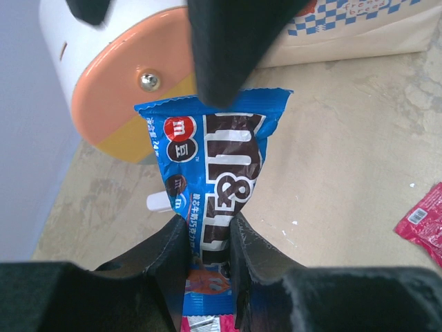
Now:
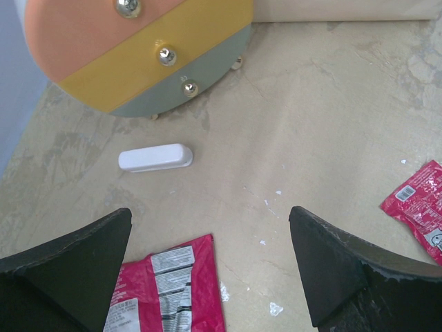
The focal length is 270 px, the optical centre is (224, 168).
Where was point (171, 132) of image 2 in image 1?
hidden
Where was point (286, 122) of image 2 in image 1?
[296, 156]
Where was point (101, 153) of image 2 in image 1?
[131, 196]
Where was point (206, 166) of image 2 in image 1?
hidden
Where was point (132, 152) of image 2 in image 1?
[159, 195]
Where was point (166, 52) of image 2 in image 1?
hidden
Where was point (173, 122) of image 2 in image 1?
hidden
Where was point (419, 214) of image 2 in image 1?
[433, 236]
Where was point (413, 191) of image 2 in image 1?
[425, 213]
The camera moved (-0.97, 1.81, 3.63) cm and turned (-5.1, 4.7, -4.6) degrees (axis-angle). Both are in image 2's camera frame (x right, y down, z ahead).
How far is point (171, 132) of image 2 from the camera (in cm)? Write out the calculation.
Same point in image 1: hidden, so can't triangulate
Estimated depth: about 42.7 cm
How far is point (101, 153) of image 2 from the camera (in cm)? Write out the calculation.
Same point in image 1: (131, 196)
Lens distortion: small
With the camera's turn undone = (131, 196) rotated by (5.1, -4.7, 4.6) degrees = (105, 164)
Shift in y = 164 - 153 = 11 px
Pixels from centre = 164 - 168 = -4 px
Depth = (focal length * move down - pixels from centre * move ahead) / shift = (270 * 1.81 - (-4) * 3.63) / 11 = (488.7 - (-14.52)) / 11 = 503.22 / 11 = 45.7 cm
